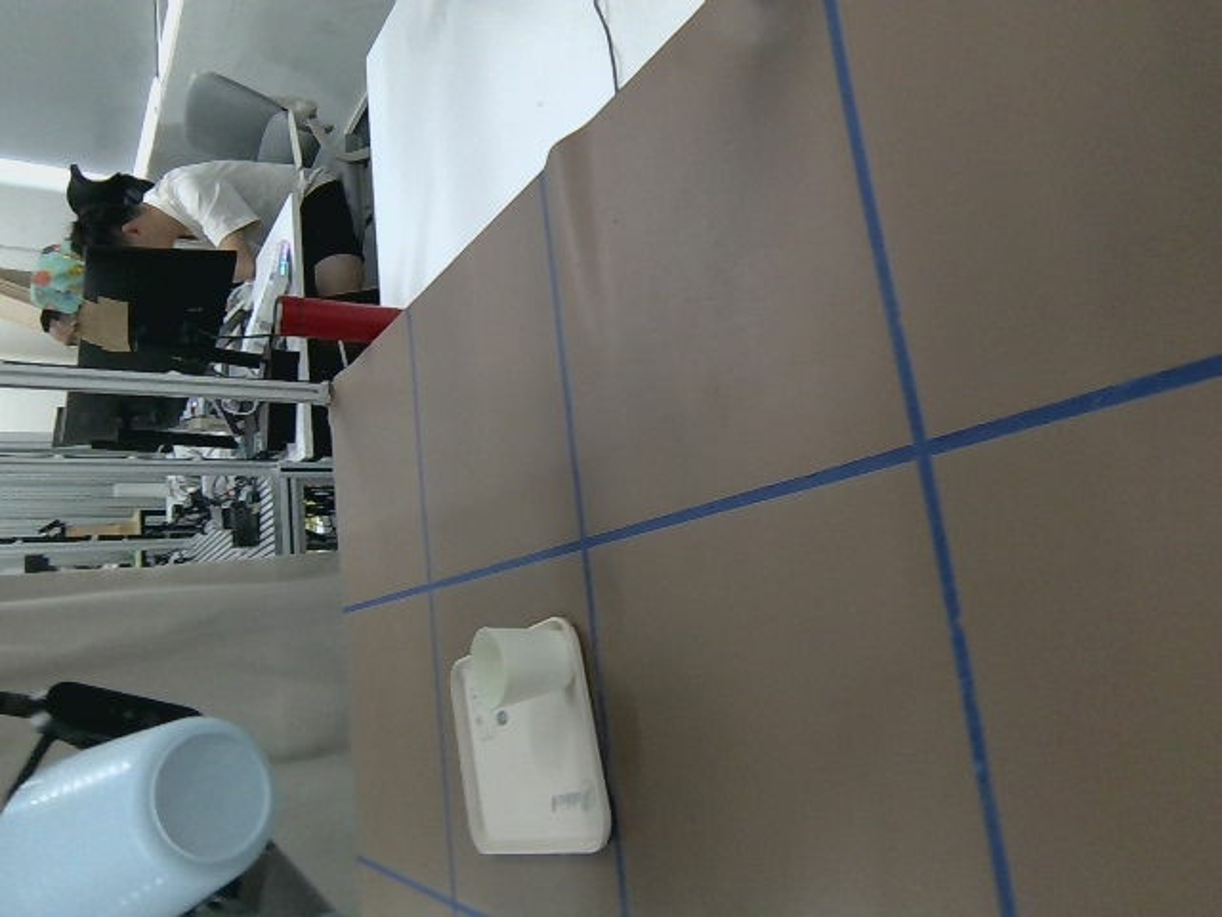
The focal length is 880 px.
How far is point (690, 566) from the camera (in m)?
0.719
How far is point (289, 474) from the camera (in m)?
2.108
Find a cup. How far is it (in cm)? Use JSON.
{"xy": [520, 663], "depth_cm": 81.7}
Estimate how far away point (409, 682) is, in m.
1.238
